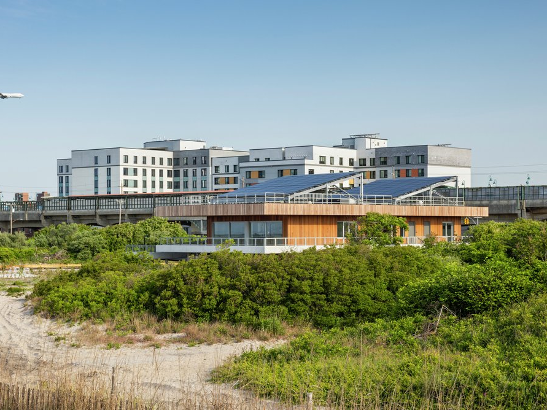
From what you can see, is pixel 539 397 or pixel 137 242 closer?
pixel 539 397

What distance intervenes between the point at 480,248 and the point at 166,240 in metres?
22.9

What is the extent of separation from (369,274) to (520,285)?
19.8 ft

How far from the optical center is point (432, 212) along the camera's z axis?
5309 cm

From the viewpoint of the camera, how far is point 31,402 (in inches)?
567

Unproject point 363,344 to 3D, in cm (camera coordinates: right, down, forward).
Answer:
(267, 411, 2052)

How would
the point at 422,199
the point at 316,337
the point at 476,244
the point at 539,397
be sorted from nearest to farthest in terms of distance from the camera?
the point at 539,397
the point at 316,337
the point at 476,244
the point at 422,199

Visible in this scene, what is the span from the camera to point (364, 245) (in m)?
32.8

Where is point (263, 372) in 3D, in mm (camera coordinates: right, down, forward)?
(-258, 4157, 17188)

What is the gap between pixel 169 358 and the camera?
68.5 feet

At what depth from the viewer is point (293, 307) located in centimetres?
2569

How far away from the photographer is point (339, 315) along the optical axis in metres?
25.7

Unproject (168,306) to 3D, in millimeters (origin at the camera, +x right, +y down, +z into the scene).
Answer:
(-3976, 3849, 26309)

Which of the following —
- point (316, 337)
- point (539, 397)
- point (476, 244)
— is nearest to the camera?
point (539, 397)

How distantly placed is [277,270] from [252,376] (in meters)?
9.99

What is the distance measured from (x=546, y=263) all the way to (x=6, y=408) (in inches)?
768

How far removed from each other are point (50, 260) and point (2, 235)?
1751 centimetres

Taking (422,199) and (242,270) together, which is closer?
(242,270)

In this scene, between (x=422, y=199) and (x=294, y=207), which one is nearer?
(x=294, y=207)

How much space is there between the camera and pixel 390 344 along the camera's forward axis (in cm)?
1971

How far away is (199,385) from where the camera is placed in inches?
689

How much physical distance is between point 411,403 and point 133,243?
153ft

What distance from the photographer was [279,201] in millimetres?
46343
